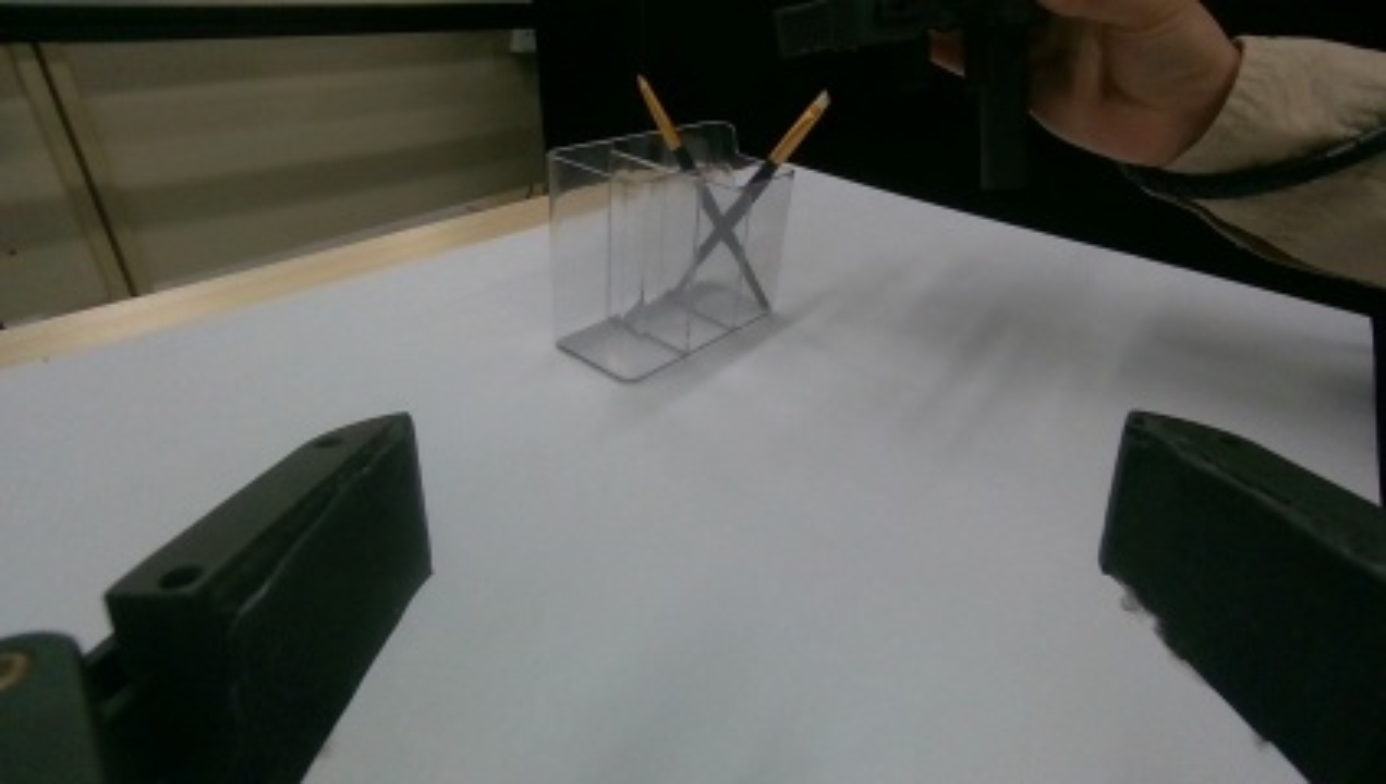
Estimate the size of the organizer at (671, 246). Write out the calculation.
Real span: about 11.3 cm
Opposite edges: (669, 150), (677, 358)
Span in the image = sqrt((677 - 669)^2 + (358 - 150)^2) = 208 px
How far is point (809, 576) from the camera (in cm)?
25.1
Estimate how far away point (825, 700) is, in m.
0.210
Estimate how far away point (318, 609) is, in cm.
6.6
